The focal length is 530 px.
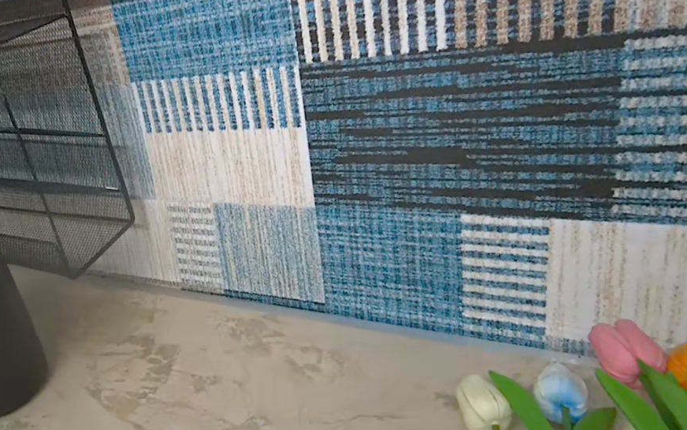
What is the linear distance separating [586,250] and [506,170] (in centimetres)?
8.9

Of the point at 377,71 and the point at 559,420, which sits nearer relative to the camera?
the point at 559,420

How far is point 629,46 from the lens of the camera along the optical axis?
452mm

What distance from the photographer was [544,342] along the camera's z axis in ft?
1.872

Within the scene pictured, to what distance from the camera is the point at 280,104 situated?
0.548 metres

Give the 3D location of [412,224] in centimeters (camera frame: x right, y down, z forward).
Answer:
(6.0, 0.7, 56.1)

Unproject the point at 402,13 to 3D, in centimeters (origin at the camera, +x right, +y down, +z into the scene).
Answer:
(4.6, -16.3, 48.0)

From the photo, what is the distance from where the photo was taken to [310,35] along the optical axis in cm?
50.9

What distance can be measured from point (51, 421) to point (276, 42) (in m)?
0.411

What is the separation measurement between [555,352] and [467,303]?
0.079 metres

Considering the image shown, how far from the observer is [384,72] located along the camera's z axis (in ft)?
1.664

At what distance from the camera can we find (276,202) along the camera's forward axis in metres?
0.597

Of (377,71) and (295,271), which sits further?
(295,271)

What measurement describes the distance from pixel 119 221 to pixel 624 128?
525 millimetres

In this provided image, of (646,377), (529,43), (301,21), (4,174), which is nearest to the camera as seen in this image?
(646,377)

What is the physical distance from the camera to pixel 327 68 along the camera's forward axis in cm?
51.9

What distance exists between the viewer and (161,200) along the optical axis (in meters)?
0.645

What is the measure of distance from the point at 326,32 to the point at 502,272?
0.868ft

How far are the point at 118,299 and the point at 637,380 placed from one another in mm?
519

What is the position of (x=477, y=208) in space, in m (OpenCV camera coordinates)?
(0.113, -0.007, 0.536)

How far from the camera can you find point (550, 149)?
498mm

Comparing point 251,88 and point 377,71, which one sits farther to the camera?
point 251,88

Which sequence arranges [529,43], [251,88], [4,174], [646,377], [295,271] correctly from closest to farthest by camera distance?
1. [646,377]
2. [529,43]
3. [251,88]
4. [295,271]
5. [4,174]
